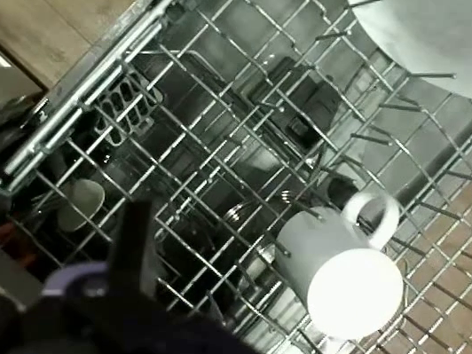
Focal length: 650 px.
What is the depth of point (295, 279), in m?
0.56
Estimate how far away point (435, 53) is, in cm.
59.4
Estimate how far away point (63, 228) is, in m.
0.62
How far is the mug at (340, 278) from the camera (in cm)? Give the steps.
Physical size: about 11.2 cm
Edges: (337, 210), (343, 338)
Size in pixels = sqrt((343 - 337)^2 + (338 - 210)^2) = 128 px
Depth = focal length * physical size / size in pixels = 650 * 11.2 / 128 = 56.9 cm
